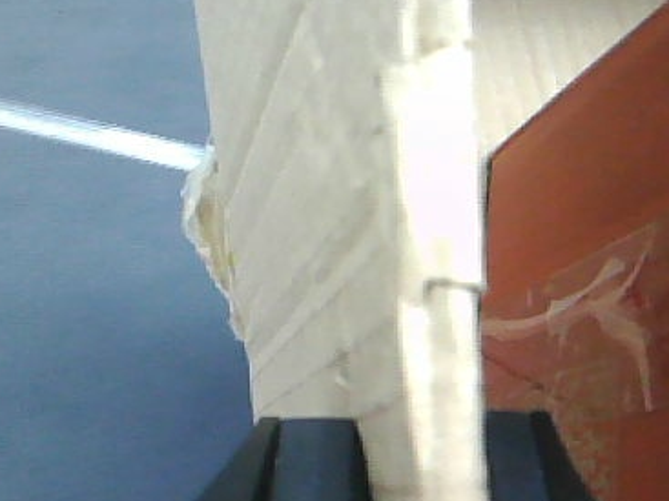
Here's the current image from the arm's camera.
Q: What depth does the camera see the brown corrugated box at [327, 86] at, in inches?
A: 4.0 in, roughly.
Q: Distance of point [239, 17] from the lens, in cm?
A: Roughly 15.0 cm from the viewpoint.
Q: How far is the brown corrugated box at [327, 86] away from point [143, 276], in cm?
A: About 50.9 cm, straight-line.
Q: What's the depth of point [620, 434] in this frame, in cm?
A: I'd say 18.3 cm.
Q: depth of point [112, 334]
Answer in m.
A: 0.586 m from the camera.
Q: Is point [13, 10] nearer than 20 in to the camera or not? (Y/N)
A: N
